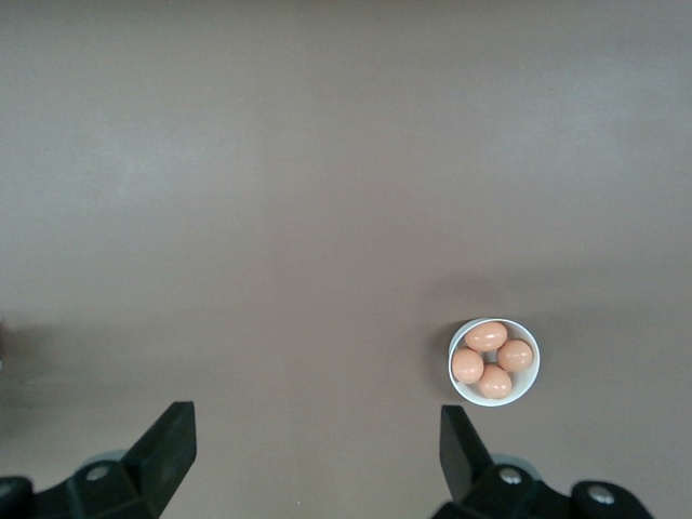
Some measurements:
Tell me the distance from the camera to pixel 649,289. Reply in plain English. -> The depth is 0.566 m.
What's the distance from my viewpoint to pixel 238,81? Reply in plain English. -> Somewhere near 0.522 m.
Could you estimate how far pixel 198,188 is from the camera? Reply in plain English. -> 0.540 m.
Can you tell how far pixel 137,297 is from the camera? Reply in plain English. -> Approximately 0.559 m.
If I'm looking through this camera, how far away is pixel 83,397? Reply in plain English. -> It's about 0.577 m away.
How far does the camera sit from pixel 204,344? Reply in plain English. -> Depth: 0.569 m.
